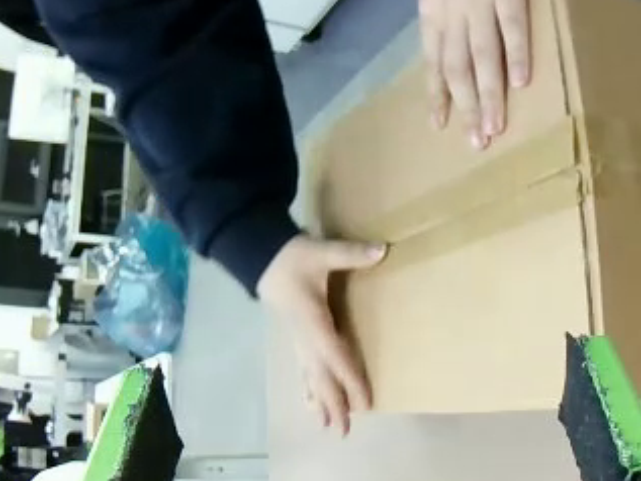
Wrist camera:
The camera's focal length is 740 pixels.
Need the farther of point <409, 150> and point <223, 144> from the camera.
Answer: point <223, 144>
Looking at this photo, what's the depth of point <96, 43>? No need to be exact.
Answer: 61 cm
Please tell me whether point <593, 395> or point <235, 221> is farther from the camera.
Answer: point <235, 221>
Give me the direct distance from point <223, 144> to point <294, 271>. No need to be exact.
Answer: 13 cm
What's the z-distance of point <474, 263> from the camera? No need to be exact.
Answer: 47 cm
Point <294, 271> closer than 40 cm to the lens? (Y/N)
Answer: N
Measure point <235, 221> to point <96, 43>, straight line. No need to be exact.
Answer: 20 cm
